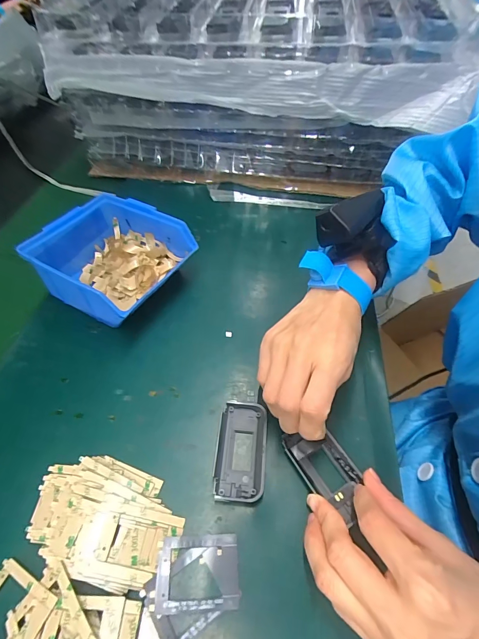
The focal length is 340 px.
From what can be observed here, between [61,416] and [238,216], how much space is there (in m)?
0.346

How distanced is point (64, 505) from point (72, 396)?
9.2 centimetres

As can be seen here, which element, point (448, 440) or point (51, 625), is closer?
point (51, 625)

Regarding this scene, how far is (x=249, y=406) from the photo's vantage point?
0.962 feet

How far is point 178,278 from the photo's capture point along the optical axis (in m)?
0.400

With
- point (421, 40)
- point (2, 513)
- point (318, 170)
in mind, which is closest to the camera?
point (2, 513)

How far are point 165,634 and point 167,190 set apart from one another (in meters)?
0.522

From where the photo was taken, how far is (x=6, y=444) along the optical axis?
0.272 m

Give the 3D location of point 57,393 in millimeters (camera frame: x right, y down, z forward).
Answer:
(-162, 66, 304)

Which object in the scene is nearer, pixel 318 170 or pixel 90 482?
pixel 90 482

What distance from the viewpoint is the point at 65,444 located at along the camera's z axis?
27.3cm

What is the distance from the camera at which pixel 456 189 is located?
309mm

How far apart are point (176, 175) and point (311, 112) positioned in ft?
0.727

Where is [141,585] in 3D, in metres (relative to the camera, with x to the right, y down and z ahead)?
(-0.062, 0.167, 0.214)

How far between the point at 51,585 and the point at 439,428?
0.391 m

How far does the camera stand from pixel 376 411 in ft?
0.977

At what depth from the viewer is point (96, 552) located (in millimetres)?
219

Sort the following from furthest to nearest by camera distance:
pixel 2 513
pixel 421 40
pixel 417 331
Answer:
pixel 417 331 > pixel 421 40 > pixel 2 513

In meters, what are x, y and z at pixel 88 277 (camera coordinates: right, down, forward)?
(-0.173, -0.048, 0.391)

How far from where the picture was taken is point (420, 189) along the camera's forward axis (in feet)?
0.979

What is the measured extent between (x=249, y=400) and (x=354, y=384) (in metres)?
0.098

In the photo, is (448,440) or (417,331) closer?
(448,440)

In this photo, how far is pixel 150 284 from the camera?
361 mm
